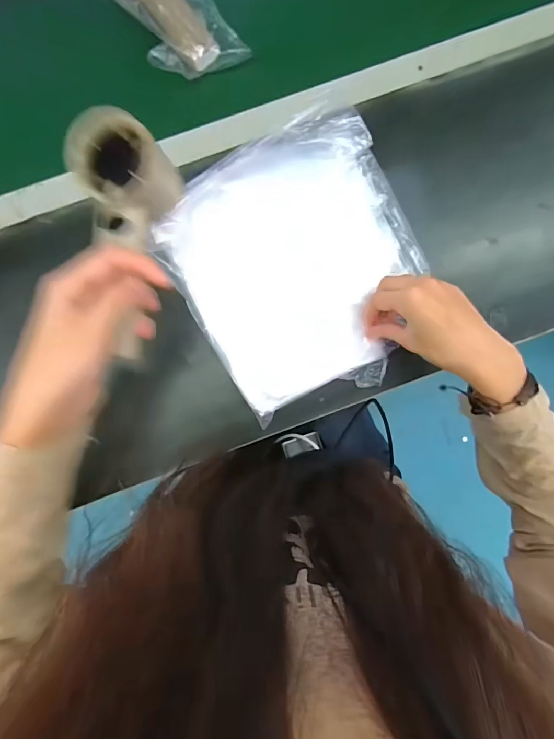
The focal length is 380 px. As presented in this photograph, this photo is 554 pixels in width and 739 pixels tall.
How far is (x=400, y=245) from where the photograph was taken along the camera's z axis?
413 mm

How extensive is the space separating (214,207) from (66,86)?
2.410ft

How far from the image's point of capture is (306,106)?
1.308 feet

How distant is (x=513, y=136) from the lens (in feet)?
1.401

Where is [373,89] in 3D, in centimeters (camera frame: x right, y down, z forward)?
(10.1, -29.4, 40.3)

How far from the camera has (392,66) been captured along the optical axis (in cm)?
40.9

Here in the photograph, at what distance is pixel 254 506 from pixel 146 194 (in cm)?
25.7

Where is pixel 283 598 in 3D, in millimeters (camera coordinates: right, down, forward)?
(4, 148, 248)

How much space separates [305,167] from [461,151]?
17.9cm

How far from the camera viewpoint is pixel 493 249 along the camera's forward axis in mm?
432

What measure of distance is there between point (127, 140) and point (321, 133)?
8.84 inches

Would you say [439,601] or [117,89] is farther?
[117,89]

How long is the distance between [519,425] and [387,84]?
37.0cm

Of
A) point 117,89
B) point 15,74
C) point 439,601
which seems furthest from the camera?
point 117,89

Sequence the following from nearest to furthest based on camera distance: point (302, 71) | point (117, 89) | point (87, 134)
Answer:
point (87, 134), point (302, 71), point (117, 89)

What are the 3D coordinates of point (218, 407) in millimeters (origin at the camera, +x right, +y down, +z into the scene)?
(-64, 42, 424)

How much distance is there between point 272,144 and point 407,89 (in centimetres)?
15.9

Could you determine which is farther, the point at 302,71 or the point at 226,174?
the point at 302,71

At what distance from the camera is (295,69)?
0.501 meters

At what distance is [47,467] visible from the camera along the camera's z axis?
27.2 cm

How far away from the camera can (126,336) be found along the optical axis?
27.1cm

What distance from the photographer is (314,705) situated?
0.190 metres

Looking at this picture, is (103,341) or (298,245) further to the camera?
(298,245)
